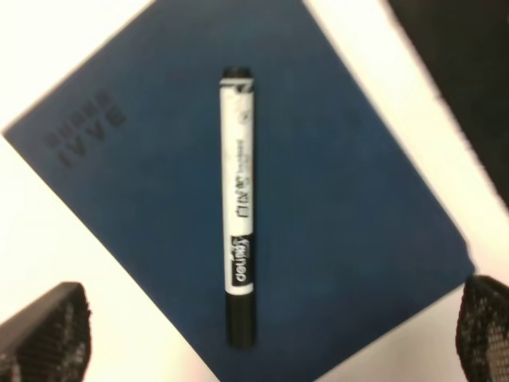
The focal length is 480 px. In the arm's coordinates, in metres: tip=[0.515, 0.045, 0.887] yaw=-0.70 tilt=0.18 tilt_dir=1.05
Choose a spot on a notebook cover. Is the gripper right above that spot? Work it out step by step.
Notebook cover: pixel (359, 248)
Where the gripper would land: (269, 196)
Error right in the image ~ 0.049 m
Error up in the image ~ -0.030 m
Image right, in the arm's axes = (cos(yaw), sin(yaw)) = (cos(-0.70), sin(-0.70)) = (0.765, -0.644)
Image up, in the arm's axes = (-sin(yaw), cos(yaw)) = (0.644, 0.765)
Move = error right * image right + error up * image up = 0.049 * (0.765, -0.644) + (-0.030) * (0.644, 0.765) = (0.018, -0.055) m
New position = tip + move = (0.515, 0.045) + (0.018, -0.055) = (0.533, -0.010) m
Distance to move = sqrt(0.018**2 + (-0.055)**2) = 0.058 m
Lined up (within 0.02 m)? 0.058 >= 0.02, so no
